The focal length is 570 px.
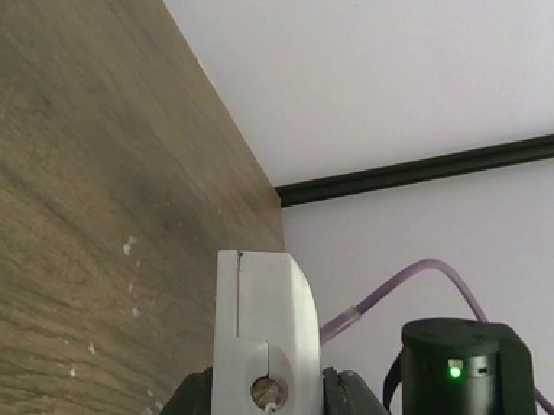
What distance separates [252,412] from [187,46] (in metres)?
0.59

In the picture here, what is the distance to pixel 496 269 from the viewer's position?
0.87 m

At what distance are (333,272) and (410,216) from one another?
15.8cm

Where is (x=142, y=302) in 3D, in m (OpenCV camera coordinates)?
(-0.096, 0.068, 0.404)

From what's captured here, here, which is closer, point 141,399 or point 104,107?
point 141,399

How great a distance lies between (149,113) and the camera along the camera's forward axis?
0.48 metres

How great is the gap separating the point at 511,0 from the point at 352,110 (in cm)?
25.2

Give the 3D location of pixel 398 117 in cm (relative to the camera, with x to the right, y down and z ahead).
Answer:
(18.1, -13.4, 84.5)

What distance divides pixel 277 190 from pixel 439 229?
0.28 m

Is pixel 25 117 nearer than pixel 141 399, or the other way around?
pixel 25 117

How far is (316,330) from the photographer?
0.09 metres

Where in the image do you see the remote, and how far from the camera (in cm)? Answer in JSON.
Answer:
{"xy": [263, 354], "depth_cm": 8.4}

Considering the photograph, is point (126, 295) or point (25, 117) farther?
point (126, 295)

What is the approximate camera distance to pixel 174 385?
0.43 metres

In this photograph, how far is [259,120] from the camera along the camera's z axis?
0.81 meters

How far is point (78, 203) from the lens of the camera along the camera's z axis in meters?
0.34

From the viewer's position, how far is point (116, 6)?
455mm

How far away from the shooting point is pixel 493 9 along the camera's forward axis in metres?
0.67
